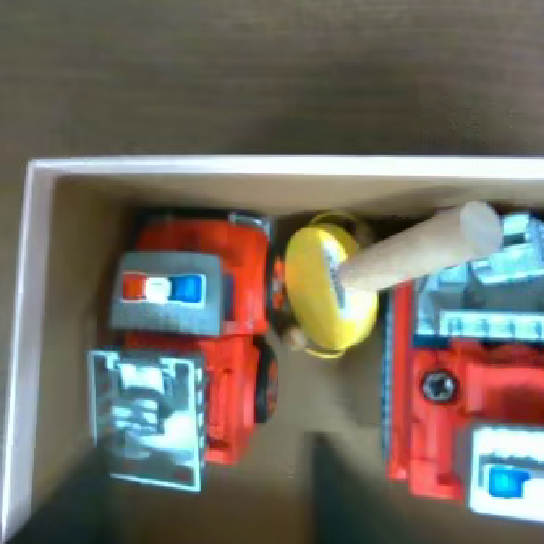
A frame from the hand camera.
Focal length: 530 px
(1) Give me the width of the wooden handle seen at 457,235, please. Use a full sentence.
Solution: The wooden handle seen at 457,235 measures 0.014 m across.
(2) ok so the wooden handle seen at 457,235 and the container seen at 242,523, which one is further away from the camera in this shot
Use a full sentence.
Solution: Comparing how far the wooden handle seen at 457,235 and the container seen at 242,523 are from the camera, the farther is the container.
